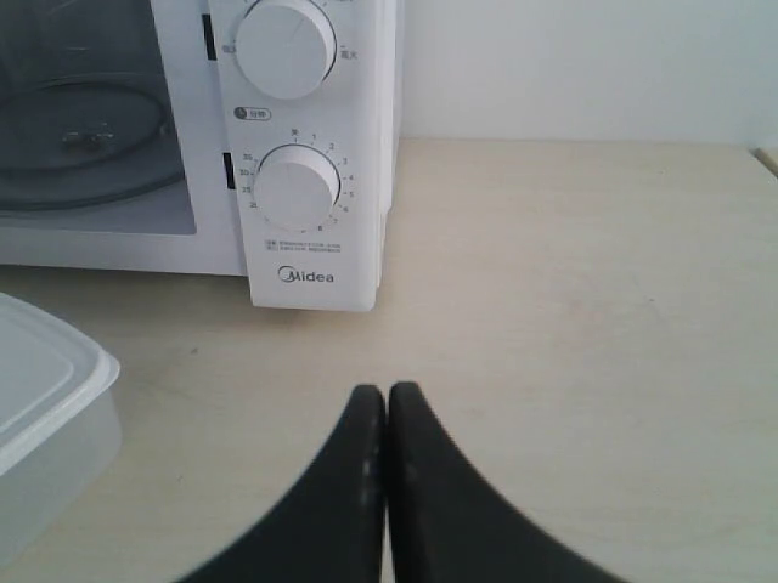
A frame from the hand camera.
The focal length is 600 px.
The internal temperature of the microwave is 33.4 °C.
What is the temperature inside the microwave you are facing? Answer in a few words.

33.4 °C

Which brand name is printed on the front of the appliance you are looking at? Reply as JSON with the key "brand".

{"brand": "Midea"}

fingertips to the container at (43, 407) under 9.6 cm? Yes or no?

no

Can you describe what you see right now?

A white microwave with two dials stands on a pale wooden-looking surface, with a lidded translucent container at the left and dark gripper fingers at the bottom.

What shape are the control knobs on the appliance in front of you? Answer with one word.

Round

